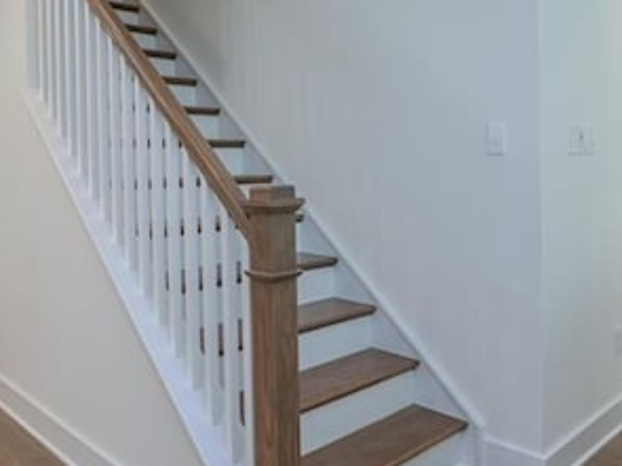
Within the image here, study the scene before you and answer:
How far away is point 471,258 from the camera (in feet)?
8.34

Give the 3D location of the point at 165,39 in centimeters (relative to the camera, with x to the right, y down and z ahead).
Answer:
(-92, -122, 385)

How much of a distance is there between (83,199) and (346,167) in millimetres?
1162

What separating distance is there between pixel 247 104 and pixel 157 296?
1.51m

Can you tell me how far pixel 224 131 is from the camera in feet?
11.4

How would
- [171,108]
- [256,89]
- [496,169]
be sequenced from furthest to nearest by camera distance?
1. [256,89]
2. [496,169]
3. [171,108]

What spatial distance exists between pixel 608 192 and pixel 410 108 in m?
0.94

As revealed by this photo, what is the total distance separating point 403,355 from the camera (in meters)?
2.75

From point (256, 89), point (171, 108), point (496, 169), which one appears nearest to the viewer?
point (171, 108)

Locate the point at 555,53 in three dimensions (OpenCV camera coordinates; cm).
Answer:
(89, -66, 237)

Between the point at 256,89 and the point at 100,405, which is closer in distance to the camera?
the point at 100,405

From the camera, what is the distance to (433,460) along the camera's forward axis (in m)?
2.47

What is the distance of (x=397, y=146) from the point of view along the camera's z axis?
269 centimetres

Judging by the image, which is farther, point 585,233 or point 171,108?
point 585,233

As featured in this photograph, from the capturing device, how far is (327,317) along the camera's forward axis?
2664 millimetres

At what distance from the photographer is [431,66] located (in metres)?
2.54

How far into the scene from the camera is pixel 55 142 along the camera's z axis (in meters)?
2.63

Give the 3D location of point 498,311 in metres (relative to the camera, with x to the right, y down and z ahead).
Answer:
(0.69, 0.28, 2.50)

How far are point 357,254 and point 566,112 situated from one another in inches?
41.0

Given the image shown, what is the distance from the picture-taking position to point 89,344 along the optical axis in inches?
98.4

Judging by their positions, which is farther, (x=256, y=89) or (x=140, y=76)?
(x=256, y=89)

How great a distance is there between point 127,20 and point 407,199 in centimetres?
240

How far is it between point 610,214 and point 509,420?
1.00 meters
